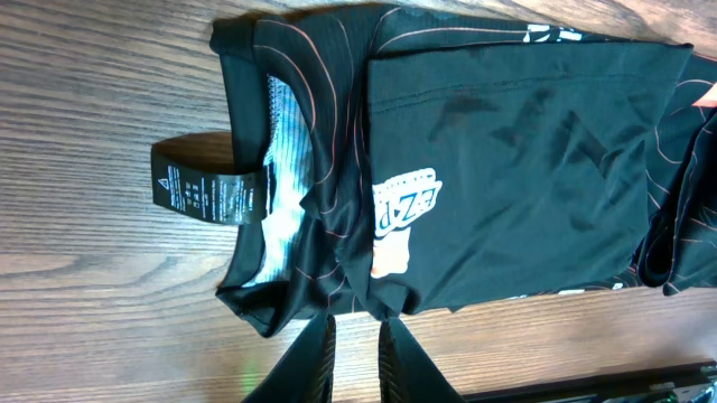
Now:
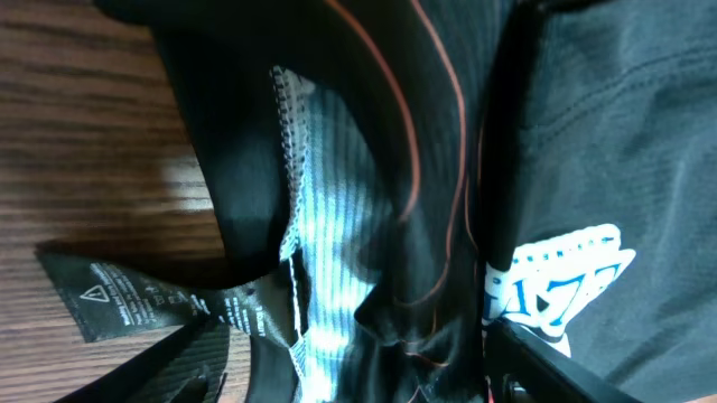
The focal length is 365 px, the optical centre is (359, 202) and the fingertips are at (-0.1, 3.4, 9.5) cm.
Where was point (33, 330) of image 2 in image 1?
[128, 192]
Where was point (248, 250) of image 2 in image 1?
[246, 160]
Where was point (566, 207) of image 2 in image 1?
[405, 156]
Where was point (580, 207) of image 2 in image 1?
[414, 157]
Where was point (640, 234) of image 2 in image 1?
[444, 173]
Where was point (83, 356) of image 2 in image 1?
[148, 213]
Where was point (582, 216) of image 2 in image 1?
[416, 163]
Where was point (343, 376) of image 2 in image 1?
[290, 249]
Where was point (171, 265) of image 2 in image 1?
[206, 164]
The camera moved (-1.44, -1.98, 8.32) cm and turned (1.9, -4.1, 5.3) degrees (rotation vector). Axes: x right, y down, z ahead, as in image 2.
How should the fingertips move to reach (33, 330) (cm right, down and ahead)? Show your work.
Same point in image 1: (128, 192)
Lens distortion: small
Without the rotation = (128, 192) rotated by (-1.9, 4.1, -5.3) degrees = (164, 224)
Parallax in x = 164 − 33 = 131 px
Pixels from centre = 164 − 359 = -195 px
Depth = (focal length × move right − pixels from centre × move ahead) / parallax = (365 × (-1.44) − (-195) × 8.32) / 131 = (-525.6 − (-1622.4)) / 131 = 1096.8 / 131 = 8.4 cm
Right of the camera = (x − centre x) × depth / focal length = (33 − 359) × 8.4 / 365 = -7.5 cm
Down from the camera = (y − centre y) × depth / focal length = (330 − 202) × 8.4 / 365 = 2.9 cm
Offset = (right, down, depth) − fingertips = (-7.5, 2.9, 8.4) − (-0.1, 3.4, 9.5) = (-7.4, -0.5, -1.1) cm
Between the fingers? no
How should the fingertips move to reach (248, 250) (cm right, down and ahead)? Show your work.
Same point in image 1: (246, 160)
Lens distortion: small
Without the rotation = (246, 160) rotated by (-1.9, 4.1, -5.3) degrees = (272, 182)
Parallax in y = 182 − 250 = -68 px
Pixels from centre = 182 − 202 = -20 px
Depth = (focal length × move down − pixels from centre × move ahead) / parallax = (365 × (-1.98) − (-20) × 8.32) / (-68) = (-722.7 − (-166.4)) / (-68) = -556.3 / (-68) = 8.2 cm
Right of the camera = (x − centre x) × depth / focal length = (248 − 359) × 8.2 / 365 = -2.5 cm
Down from the camera = (y − centre y) × depth / focal length = (250 − 202) × 8.2 / 365 = 1.1 cm
Offset = (right, down, depth) − fingertips = (-2.5, 1.1, 8.2) − (-0.1, 3.4, 9.5) = (-2.4, -2.3, -1.3) cm
Between the fingers? no
